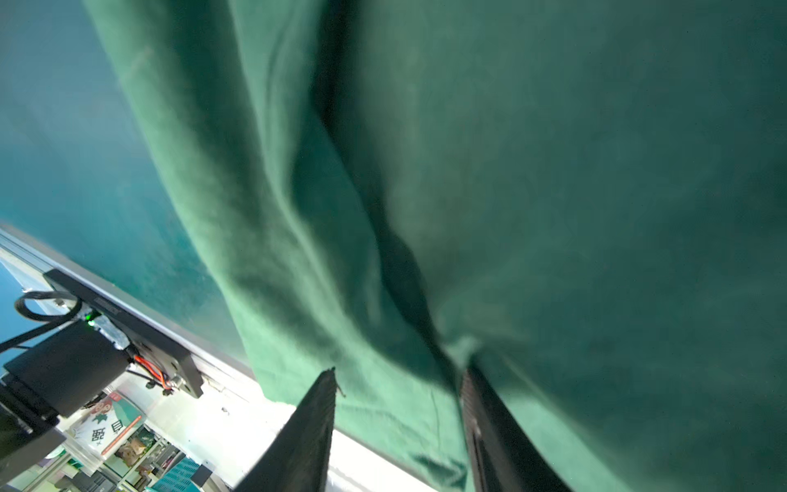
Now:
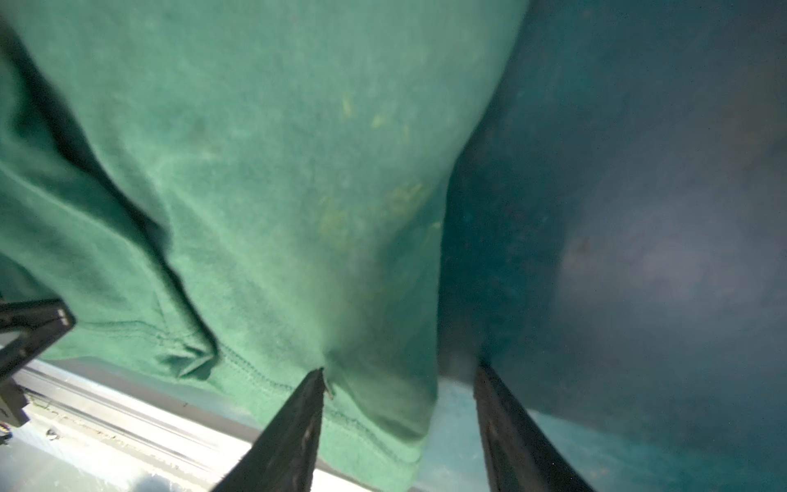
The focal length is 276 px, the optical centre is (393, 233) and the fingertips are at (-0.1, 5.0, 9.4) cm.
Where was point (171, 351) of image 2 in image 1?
[432, 456]
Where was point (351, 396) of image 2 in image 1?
out of view
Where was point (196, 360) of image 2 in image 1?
[458, 473]
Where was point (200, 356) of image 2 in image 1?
[461, 471]
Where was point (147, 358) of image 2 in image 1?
[399, 450]
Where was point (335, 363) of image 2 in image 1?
out of view
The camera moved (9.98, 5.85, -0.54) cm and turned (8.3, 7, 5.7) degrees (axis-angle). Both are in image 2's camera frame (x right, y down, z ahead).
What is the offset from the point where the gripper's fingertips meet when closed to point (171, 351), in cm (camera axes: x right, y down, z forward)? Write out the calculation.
Same point in image 1: (432, 456)
Lens distortion: small
With the camera's turn undone = (432, 456) rotated by (-8.3, -7, -5.7) degrees = (428, 523)
Shift in x = 428 − 171 = 257 px
Pixels from centre = 428 − 393 = 35 px
Depth = (focal length × move right − pixels from centre × move ahead) / shift = (276 × 9.98 − 35 × (-0.54)) / 257 = (2754.48 − (-18.9)) / 257 = 2773.38 / 257 = 10.8 cm
Right of the camera ≈ -8.7 cm
Down from the camera ≈ 4.4 cm
Offset = (right, down, depth) − fingertips = (-8.7, 4.4, 10.8) − (-0.1, 5.0, 9.4) = (-8.6, -0.6, 1.4) cm
Between the fingers? no
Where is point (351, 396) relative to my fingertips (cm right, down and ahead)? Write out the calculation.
Same point in image 1: out of view, so can't triangulate
Depth by eye ≈ 9.5 cm
Right of the camera ≈ -1.5 cm
Down from the camera ≈ 5.3 cm
Offset = (right, down, depth) − fingertips = (-1.5, 5.3, 9.5) − (-0.1, 5.0, 9.4) = (-1.4, 0.3, 0.1) cm
Between the fingers? yes
